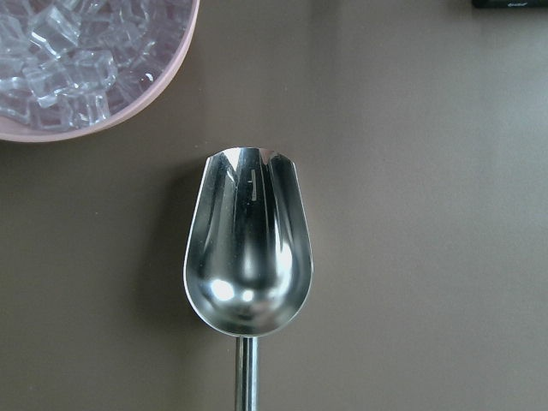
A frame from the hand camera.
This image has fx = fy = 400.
Relative to the camera, the spot at [289, 281] sits at a depth of 31.4 cm.
The spot at [2, 308] lies at a distance from the spot at [48, 241] of about 6.9 cm.
The spot at [2, 308] lies at roughly 33.3 cm from the camera.
Seen from the camera, the spot at [48, 241] lies at a depth of 33.2 cm.
